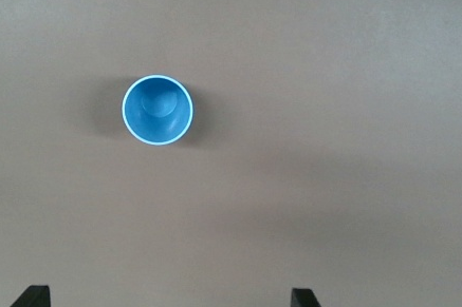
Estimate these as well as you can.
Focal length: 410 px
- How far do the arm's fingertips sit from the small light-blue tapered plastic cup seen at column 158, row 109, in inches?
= 16.2
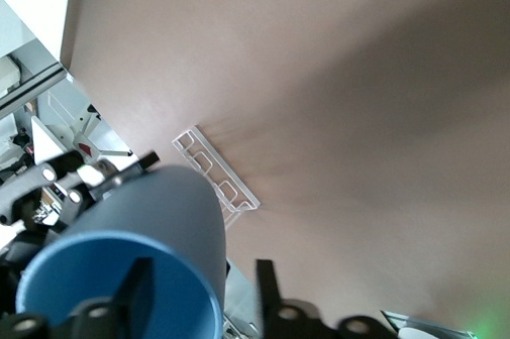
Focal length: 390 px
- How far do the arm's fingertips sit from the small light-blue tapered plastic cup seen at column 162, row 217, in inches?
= 1.3
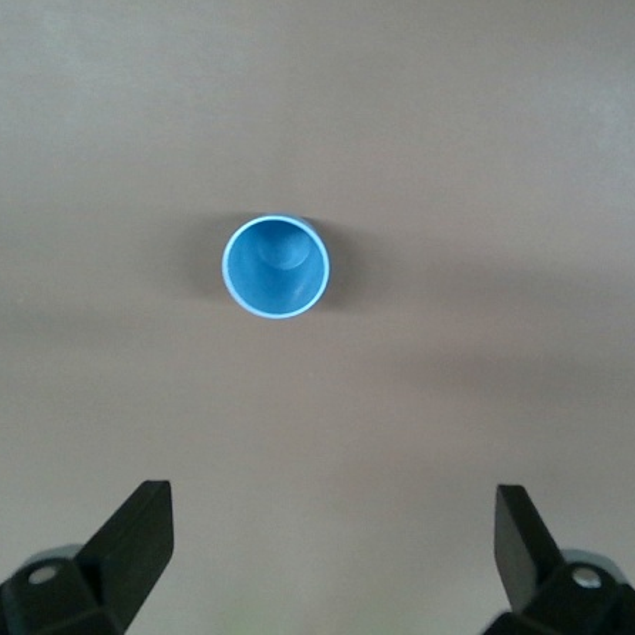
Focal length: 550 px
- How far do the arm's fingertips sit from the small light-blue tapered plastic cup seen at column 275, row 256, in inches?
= 14.5
